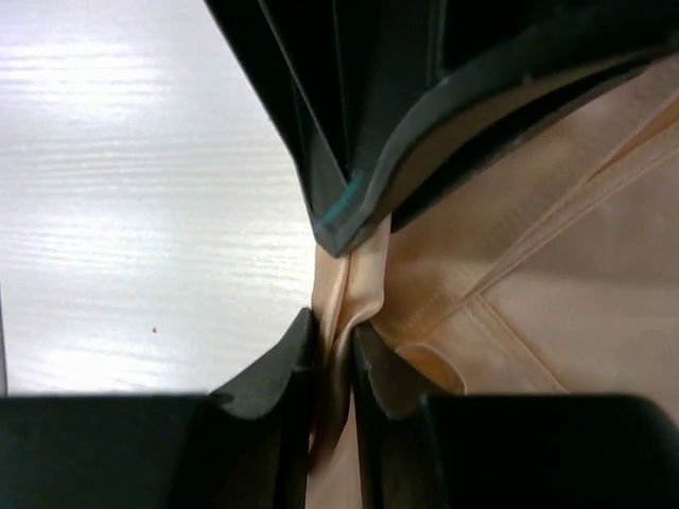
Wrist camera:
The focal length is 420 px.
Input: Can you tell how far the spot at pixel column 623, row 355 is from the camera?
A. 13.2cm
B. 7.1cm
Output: A
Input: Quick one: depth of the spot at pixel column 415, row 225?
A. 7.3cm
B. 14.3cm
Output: B
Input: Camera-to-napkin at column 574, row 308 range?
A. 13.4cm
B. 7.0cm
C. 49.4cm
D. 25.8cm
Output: A
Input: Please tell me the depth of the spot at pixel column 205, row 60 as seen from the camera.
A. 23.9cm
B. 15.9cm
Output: B
